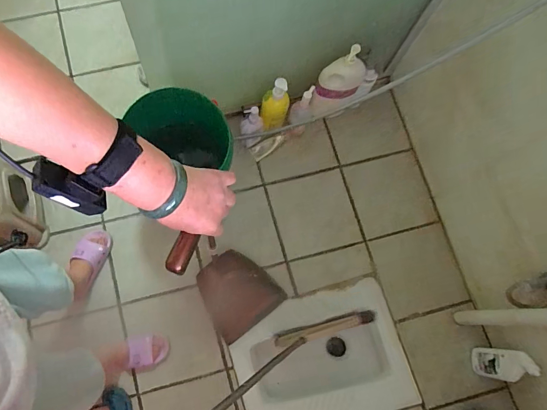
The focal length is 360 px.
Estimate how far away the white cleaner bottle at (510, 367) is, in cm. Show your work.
Edges: (471, 363), (540, 369)
Actual span ≈ 21.8 cm
Span in the image = √((540 - 471)² + (369 - 363)²) = 69 px
Depth = focal length × actual span / span in the image = 360 × 21.8 / 69 = 113.7 cm
